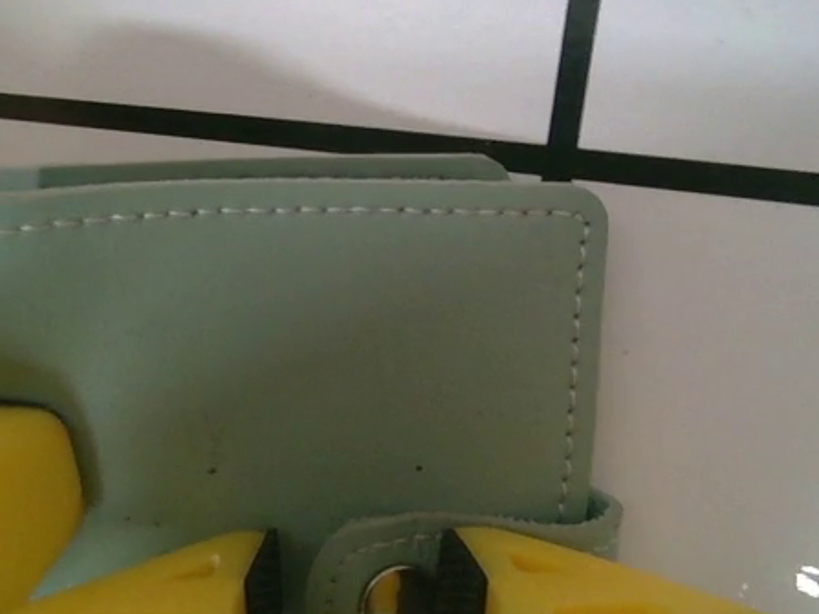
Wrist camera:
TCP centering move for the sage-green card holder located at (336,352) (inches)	left by 0.1 and up by 1.2
